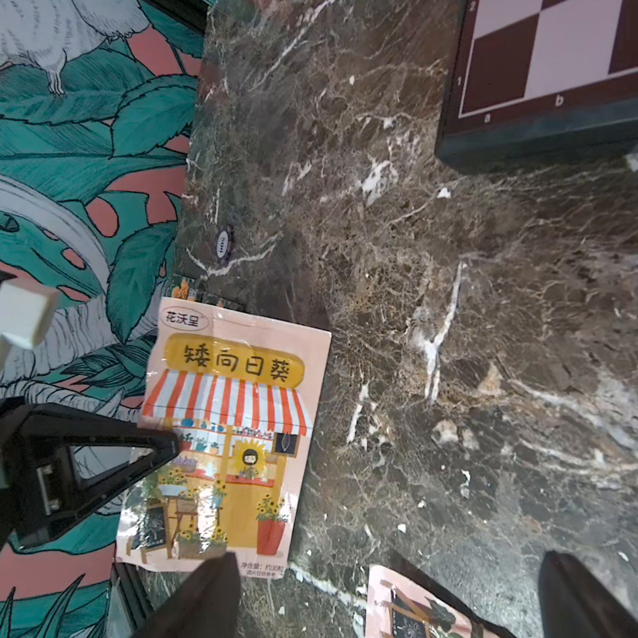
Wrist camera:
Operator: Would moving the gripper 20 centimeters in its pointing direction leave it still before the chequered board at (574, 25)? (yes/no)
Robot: no
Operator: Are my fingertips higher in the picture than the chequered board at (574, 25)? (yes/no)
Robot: no
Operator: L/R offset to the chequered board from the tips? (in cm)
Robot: right 7.1
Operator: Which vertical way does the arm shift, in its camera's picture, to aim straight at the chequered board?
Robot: up
